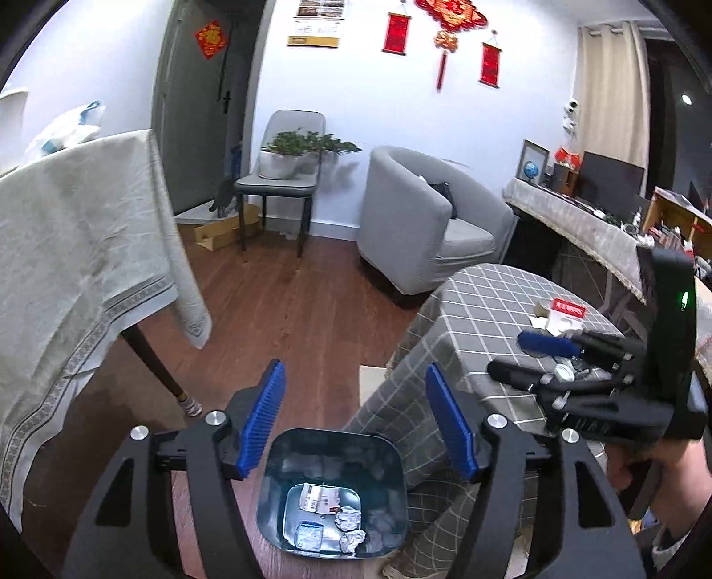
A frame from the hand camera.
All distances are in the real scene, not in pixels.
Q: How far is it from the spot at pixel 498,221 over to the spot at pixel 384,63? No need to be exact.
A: 115cm
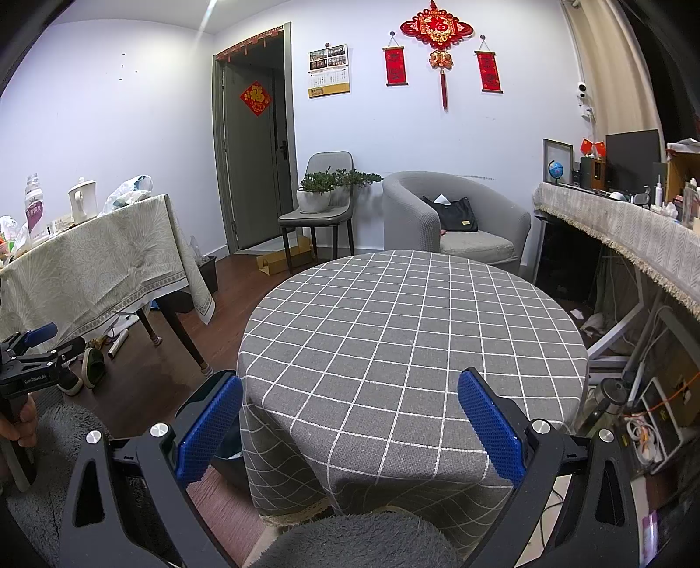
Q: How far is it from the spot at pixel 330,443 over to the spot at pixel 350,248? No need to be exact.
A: 182cm
